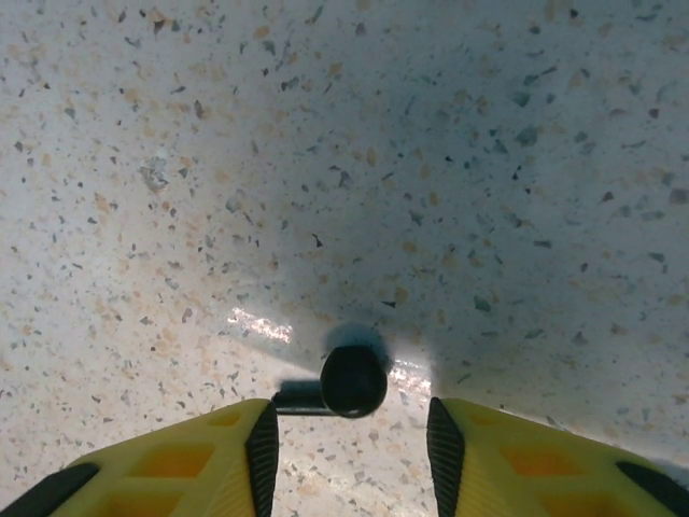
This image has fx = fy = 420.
What about the black earbud at x=352, y=381, within 2 centimeters of the jaw tips? (Y/N)
Y.
